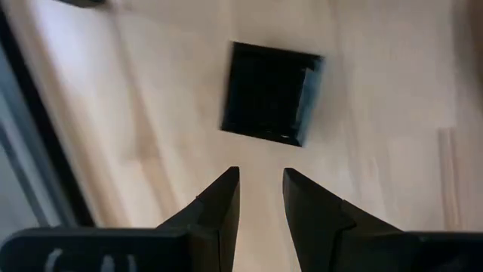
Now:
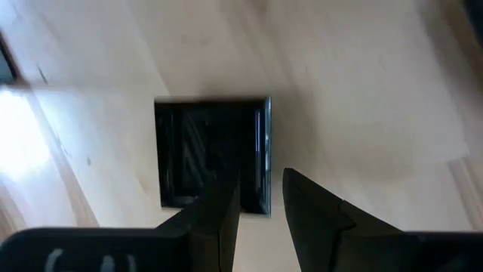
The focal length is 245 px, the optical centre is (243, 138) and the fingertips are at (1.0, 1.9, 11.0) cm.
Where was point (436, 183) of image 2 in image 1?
[425, 144]
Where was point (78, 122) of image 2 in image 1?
[153, 50]
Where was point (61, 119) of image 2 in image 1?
[138, 45]
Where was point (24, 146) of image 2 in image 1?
[99, 64]
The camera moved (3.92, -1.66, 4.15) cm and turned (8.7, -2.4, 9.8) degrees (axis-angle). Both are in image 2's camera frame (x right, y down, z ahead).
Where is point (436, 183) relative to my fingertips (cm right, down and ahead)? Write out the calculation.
Same point in image 1: (425, 144)
Lens distortion: small
Without the rotation = (425, 144) rotated by (-8.7, 2.4, -9.8) degrees = (444, 149)
Shift in y = 149 - 183 = -34 px
Pixels from centre = 149 - 138 = 11 px
Depth = (focal length * move down - pixels from centre * move ahead) / shift = (245 * (-1.66) - 11 * 4.15) / (-34) = (-406.7 - 45.65) / (-34) = -452.35 / (-34) = 13.3 cm
Right of the camera = (x - centre x) * depth / focal length = (436 - 243) * 13.3 / 245 = 10.5 cm
Down from the camera = (y - centre y) * depth / focal length = (183 - 138) * 13.3 / 245 = 2.4 cm
From the fingertips = (right, down, depth) - fingertips = (10.5, 2.4, 13.3) - (1.0, 1.9, 11.0) = (9.5, 0.5, 2.3) cm
If I closed now, would that point be between the fingertips? no
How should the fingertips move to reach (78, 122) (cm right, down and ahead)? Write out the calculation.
Same point in image 1: (153, 50)
Lens distortion: small
Without the rotation = (153, 50) rotated by (-8.7, 2.4, -9.8) degrees = (158, 106)
Shift in x = 158 - 78 = 80 px
Pixels from centre = 158 - 243 = -85 px
Depth = (focal length * move right - pixels from centre * move ahead) / shift = (245 * 3.92 - (-85) * 4.15) / 80 = (960.4 - (-352.75)) / 80 = 1313.15 / 80 = 16.4 cm
Right of the camera = (x - centre x) * depth / focal length = (78 - 243) * 16.4 / 245 = -11.0 cm
Down from the camera = (y - centre y) * depth / focal length = (122 - 138) * 16.4 / 245 = -1.1 cm
From the fingertips = (right, down, depth) - fingertips = (-11.0, -1.1, 16.4) - (1.0, 1.9, 11.0) = (-12.0, -3.0, 5.4) cm
If I closed now, would that point be between the fingertips? no
